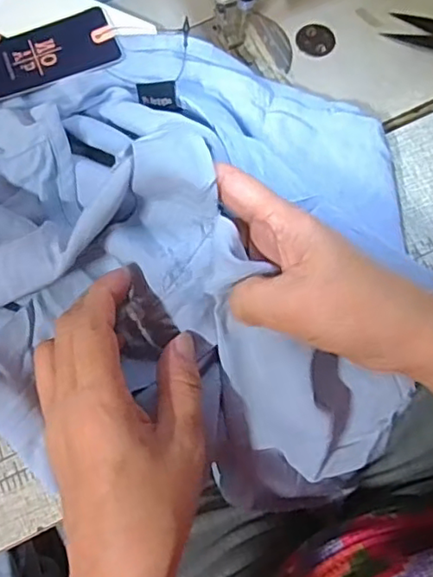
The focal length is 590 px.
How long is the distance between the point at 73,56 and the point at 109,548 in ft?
0.891

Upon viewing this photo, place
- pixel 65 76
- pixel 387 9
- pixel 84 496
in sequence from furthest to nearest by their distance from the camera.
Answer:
pixel 387 9 > pixel 65 76 > pixel 84 496

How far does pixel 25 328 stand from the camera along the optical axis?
28.6cm

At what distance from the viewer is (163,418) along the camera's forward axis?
0.869ft

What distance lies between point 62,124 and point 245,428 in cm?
18.5

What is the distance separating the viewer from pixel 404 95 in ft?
1.198

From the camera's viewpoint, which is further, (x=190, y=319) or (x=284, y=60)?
(x=284, y=60)

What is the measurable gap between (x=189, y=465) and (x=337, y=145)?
19.5 centimetres

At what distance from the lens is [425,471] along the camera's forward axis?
47.9 cm

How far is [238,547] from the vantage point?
0.477 metres

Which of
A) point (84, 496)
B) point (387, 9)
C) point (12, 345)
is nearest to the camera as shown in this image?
point (84, 496)

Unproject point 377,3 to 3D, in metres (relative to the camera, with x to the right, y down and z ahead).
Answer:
(0.103, -0.185, 0.382)

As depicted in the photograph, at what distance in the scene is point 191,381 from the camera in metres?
0.274

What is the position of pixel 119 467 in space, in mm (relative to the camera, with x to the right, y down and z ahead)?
(-40, 72, 241)

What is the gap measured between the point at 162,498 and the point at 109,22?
278 millimetres

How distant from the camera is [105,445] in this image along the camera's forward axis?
0.797 ft

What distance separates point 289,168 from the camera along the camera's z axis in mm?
323

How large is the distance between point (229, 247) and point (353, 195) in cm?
9.9

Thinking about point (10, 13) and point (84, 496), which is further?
point (10, 13)

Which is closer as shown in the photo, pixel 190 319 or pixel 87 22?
pixel 190 319

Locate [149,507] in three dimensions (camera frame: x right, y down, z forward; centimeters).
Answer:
(-2.8, 8.8, 24.2)

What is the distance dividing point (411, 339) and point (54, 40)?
26.7cm

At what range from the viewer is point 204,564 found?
0.467m
